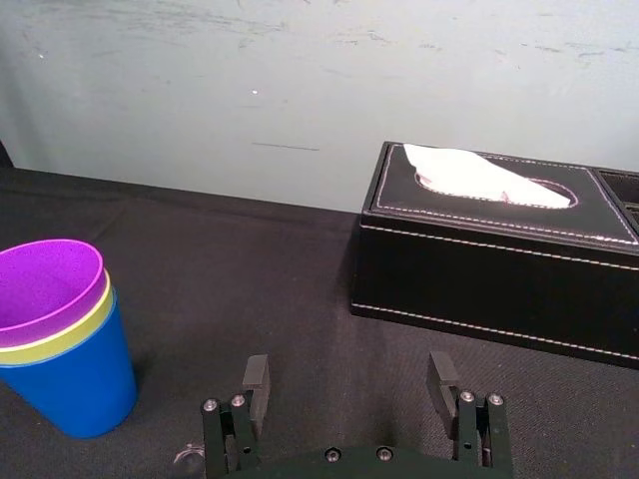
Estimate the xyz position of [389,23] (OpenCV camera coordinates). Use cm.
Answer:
(9.1, -30.7, 53.9)

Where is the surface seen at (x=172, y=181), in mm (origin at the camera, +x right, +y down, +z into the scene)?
(-304, -130, 787)

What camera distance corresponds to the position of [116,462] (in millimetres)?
216

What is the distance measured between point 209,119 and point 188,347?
512 millimetres

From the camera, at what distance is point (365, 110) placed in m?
0.61

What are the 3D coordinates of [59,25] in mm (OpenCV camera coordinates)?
(-442, -369, 652)

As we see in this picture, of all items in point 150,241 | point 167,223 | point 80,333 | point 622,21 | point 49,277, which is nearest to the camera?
point 80,333

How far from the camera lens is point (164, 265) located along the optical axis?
352 mm

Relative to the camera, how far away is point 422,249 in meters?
0.26

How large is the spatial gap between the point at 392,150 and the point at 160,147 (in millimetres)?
561

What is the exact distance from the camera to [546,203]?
27.0cm

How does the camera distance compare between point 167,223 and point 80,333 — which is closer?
point 80,333

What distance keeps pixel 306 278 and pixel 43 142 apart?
767 mm

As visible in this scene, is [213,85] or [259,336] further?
[213,85]

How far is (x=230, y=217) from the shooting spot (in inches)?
16.44

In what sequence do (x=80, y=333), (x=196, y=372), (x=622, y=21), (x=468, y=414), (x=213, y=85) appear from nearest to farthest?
(x=468, y=414)
(x=80, y=333)
(x=196, y=372)
(x=622, y=21)
(x=213, y=85)

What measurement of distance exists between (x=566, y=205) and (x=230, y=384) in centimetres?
25.9

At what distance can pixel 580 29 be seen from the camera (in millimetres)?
494

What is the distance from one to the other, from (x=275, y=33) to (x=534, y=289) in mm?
518

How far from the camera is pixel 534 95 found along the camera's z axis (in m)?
0.55

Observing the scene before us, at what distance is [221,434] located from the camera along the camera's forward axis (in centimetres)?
14.2

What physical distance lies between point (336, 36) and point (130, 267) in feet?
1.42
